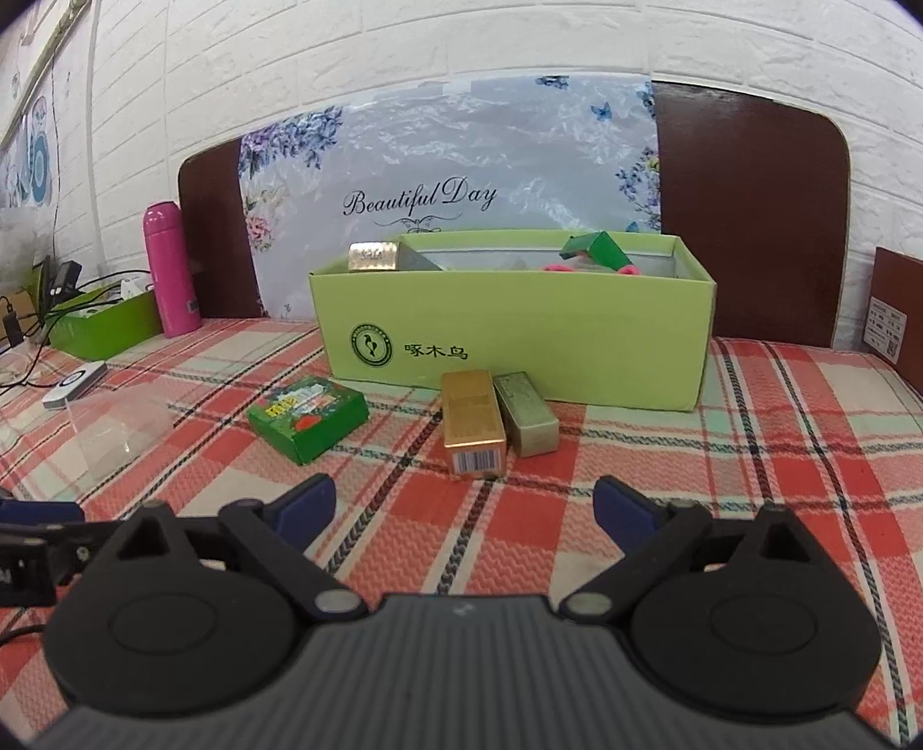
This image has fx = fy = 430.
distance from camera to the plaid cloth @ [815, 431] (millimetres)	213
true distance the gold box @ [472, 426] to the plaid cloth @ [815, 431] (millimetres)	231
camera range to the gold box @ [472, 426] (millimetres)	226
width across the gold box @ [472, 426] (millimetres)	31
